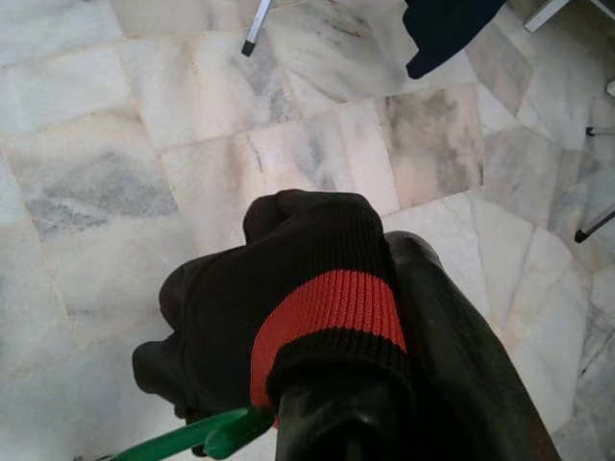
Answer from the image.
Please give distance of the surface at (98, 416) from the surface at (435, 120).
Approximately 1004 mm
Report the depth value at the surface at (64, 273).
Approximately 677 mm
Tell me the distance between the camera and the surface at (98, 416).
Approximately 643 mm
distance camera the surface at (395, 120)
Approximately 1002 mm
